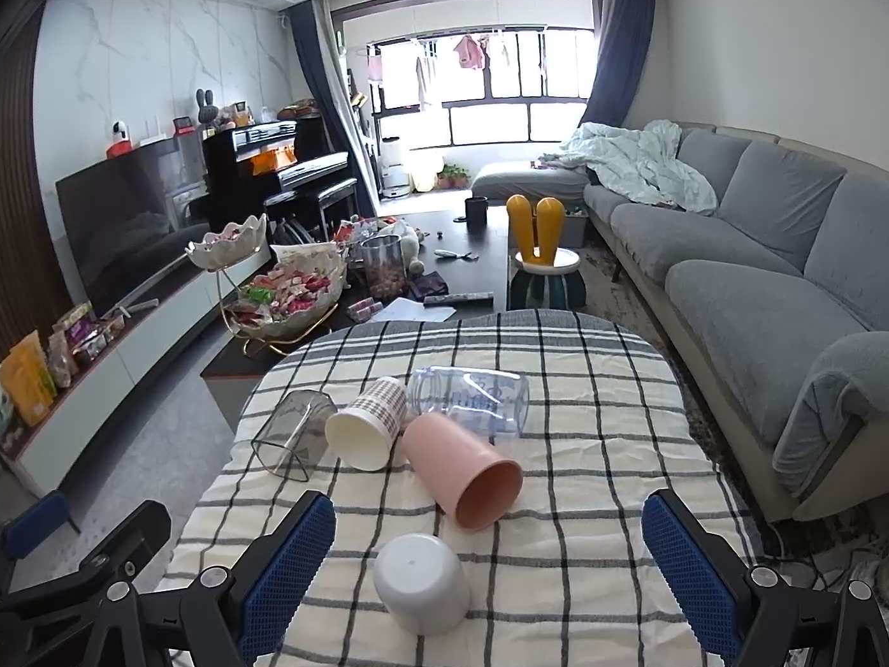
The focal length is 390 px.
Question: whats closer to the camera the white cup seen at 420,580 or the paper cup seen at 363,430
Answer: the white cup

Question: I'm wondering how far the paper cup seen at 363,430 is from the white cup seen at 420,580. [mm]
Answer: I'd say 174 mm.

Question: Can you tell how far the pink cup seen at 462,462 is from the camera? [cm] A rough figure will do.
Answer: Around 31 cm.

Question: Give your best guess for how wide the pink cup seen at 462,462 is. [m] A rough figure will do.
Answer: Roughly 0.06 m.

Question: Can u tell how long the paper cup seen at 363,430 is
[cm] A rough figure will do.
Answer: It's 9 cm long.

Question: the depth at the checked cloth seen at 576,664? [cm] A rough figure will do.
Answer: 23 cm from the camera.

